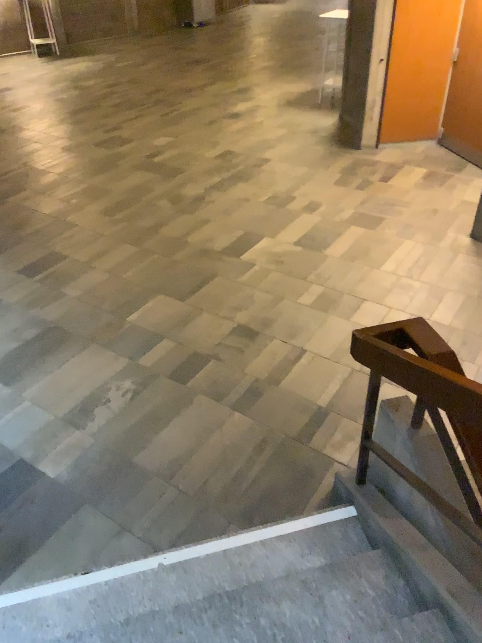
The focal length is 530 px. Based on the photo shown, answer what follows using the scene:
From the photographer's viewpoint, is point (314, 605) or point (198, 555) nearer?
point (314, 605)

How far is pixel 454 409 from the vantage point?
5.17 ft

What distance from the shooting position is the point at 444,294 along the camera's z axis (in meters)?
4.04

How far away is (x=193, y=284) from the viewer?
4250 mm

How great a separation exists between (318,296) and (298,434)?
1362mm

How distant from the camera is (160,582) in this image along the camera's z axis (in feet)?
7.14

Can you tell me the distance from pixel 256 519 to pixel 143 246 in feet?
9.43

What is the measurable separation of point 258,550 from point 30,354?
2.11 m

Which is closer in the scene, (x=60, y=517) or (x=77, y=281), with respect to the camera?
(x=60, y=517)

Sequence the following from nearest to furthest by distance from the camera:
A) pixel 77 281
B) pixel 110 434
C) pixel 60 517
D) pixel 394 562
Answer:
pixel 394 562, pixel 60 517, pixel 110 434, pixel 77 281

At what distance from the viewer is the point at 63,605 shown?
2.13 meters

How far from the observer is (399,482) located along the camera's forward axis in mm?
2361

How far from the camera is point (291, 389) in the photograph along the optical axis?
3.28 metres

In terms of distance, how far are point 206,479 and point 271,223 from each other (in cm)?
283

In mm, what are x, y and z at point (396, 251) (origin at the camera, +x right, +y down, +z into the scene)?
(1341, -542, 4562)

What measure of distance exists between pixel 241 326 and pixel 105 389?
104cm

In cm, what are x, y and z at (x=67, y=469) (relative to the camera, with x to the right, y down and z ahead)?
(-91, 82, 282)

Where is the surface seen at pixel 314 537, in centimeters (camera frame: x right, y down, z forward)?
(32, 97, 232)

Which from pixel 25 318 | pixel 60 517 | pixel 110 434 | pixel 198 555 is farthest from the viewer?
pixel 25 318

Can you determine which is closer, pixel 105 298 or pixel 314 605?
pixel 314 605

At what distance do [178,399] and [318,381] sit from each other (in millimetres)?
874

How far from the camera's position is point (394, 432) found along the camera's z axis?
2371 millimetres

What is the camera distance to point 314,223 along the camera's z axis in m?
4.95
